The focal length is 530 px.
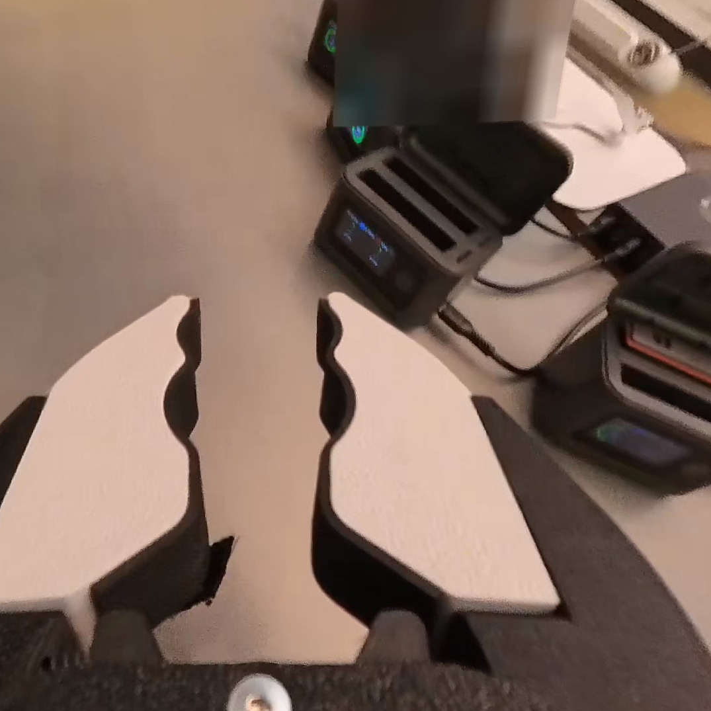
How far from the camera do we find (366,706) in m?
0.052

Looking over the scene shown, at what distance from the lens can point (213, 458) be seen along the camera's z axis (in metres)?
0.206

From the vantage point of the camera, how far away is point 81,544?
0.064 metres

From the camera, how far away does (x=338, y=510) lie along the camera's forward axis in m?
0.075

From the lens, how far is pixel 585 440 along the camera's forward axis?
0.261m

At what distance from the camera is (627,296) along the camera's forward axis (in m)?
0.260

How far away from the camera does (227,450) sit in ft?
0.690

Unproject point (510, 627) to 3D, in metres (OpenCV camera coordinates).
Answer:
(0.016, 0.030, 0.065)

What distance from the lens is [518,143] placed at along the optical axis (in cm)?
24.9

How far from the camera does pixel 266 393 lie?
23.0cm
